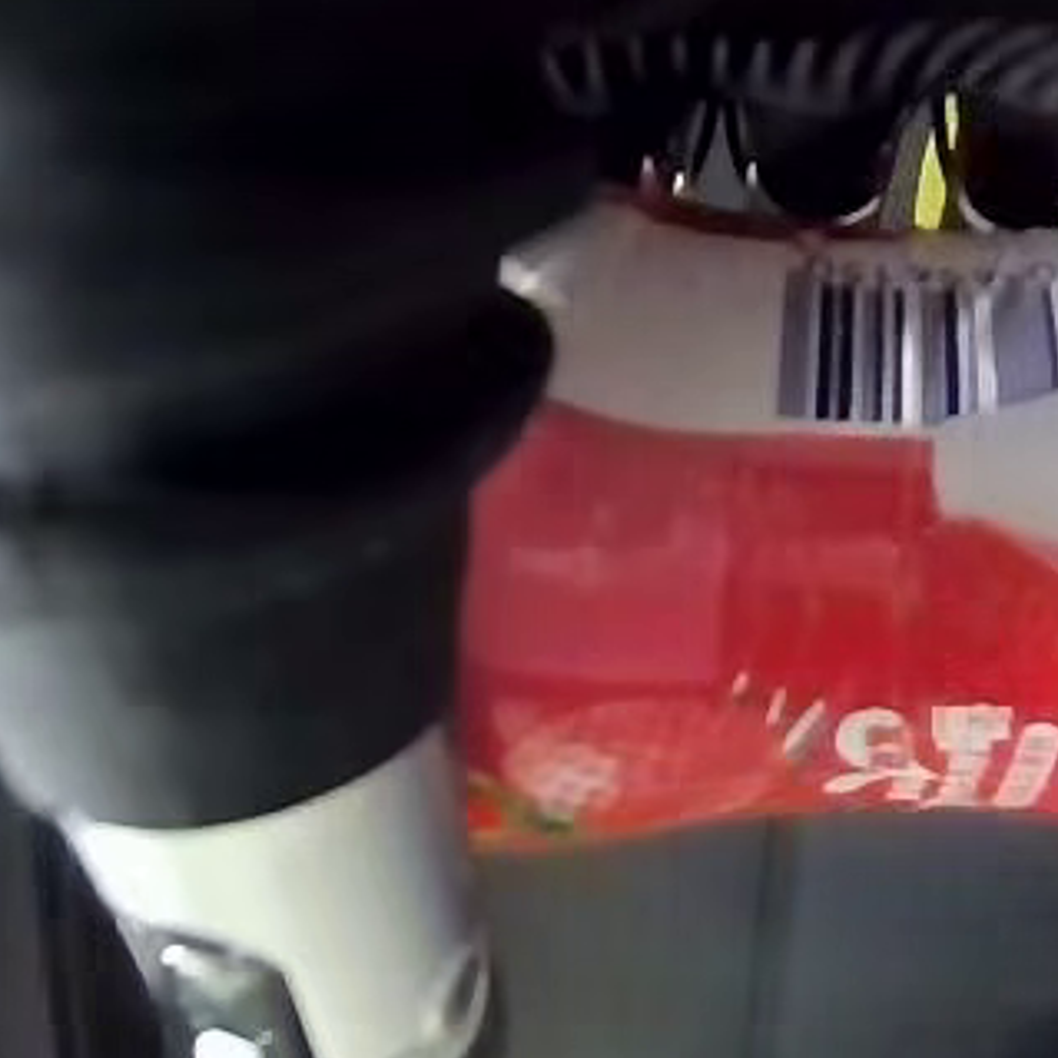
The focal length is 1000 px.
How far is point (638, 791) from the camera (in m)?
0.084
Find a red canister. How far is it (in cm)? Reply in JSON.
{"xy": [1009, 585], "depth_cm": 8.0}
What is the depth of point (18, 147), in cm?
4.1
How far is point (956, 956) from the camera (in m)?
0.525
